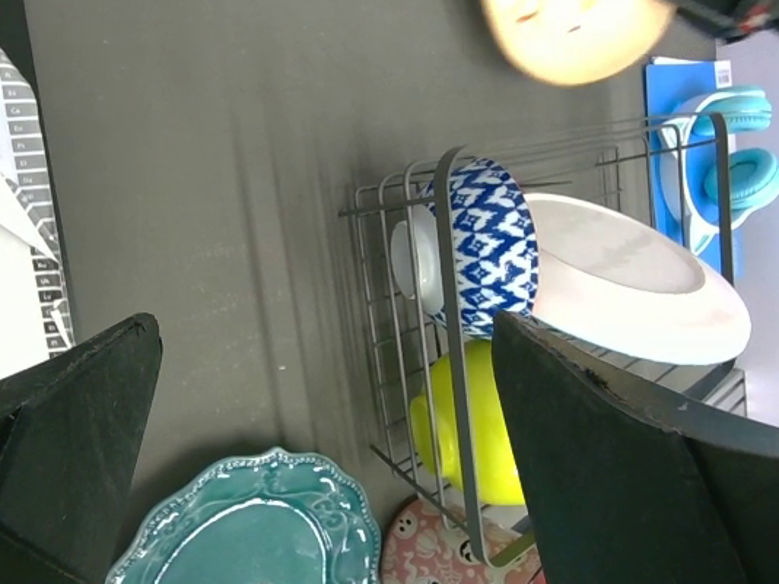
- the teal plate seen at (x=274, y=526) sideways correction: Left: 3 centimetres
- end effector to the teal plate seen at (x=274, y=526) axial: 2 centimetres
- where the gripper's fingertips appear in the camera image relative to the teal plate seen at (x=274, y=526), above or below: Above
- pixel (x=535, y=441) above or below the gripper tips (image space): Below
